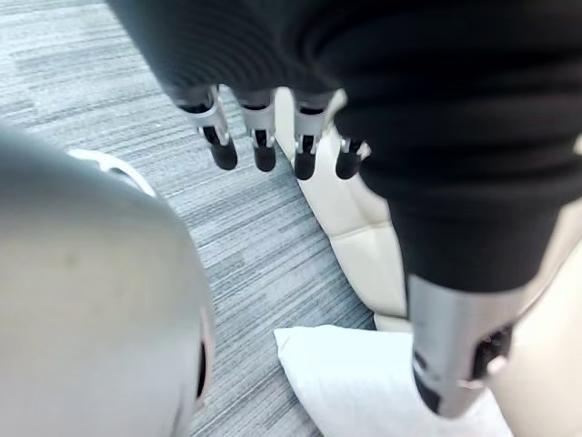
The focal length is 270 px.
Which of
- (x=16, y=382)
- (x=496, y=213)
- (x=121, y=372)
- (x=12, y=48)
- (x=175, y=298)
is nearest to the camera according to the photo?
(x=496, y=213)

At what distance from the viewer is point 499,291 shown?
0.05 metres

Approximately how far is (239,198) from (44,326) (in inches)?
20.95

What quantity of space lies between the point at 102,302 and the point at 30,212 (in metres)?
0.04

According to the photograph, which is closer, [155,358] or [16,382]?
[16,382]

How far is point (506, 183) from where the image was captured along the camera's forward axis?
4.4 cm

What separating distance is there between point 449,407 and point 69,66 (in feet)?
2.33

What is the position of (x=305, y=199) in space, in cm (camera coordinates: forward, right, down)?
(68.5, 1.7, -6.7)

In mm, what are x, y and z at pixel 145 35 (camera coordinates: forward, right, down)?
(62, -34, -43)

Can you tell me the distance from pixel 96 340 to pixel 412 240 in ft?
0.37

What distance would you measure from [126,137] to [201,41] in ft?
1.86

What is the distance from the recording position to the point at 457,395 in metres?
0.08

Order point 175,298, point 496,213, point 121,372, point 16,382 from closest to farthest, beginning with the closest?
point 496,213
point 16,382
point 121,372
point 175,298

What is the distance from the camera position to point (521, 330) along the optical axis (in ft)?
1.29

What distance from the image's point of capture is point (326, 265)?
689 millimetres

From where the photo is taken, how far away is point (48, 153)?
0.11m

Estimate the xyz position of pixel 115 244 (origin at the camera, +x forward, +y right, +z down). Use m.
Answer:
(0.115, -0.076, 0.007)

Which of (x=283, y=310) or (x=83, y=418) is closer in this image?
(x=83, y=418)

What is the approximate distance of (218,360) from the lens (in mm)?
547

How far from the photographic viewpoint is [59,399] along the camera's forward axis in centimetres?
8.8

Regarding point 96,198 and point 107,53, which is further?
point 107,53

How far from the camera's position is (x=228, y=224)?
592 mm

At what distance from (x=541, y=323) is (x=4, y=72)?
941mm
